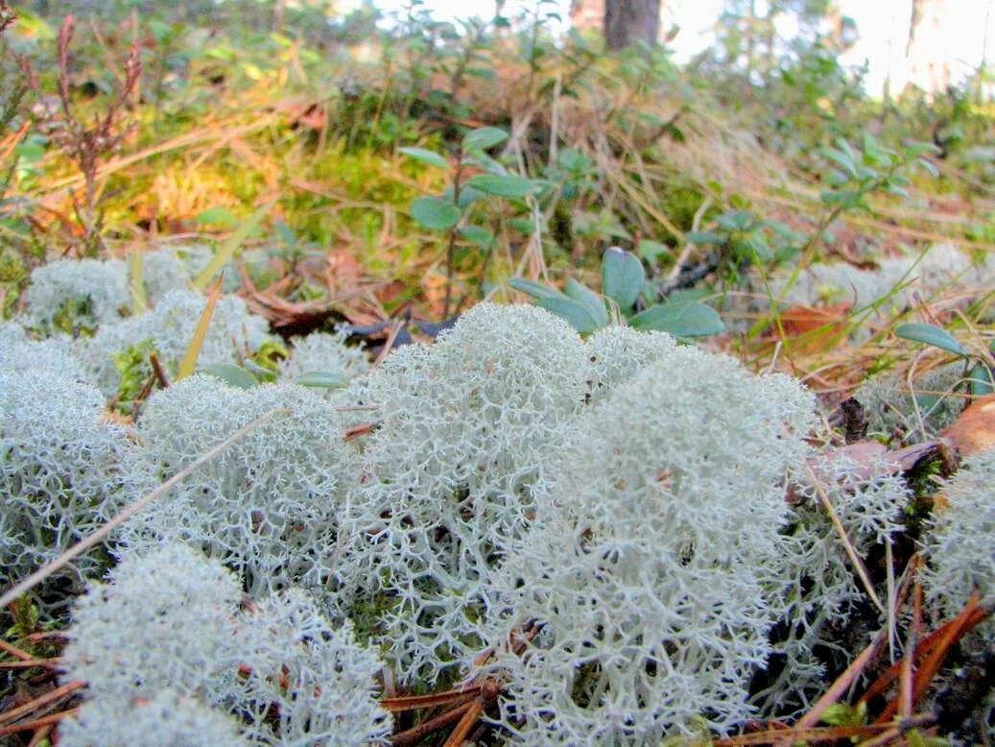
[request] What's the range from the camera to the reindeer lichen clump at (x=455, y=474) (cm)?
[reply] About 21.0 cm.
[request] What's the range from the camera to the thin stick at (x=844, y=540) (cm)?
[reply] About 20.0 cm.
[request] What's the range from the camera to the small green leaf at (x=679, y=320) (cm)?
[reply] About 25.0 cm.
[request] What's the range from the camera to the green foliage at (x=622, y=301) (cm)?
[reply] About 26.7 cm.
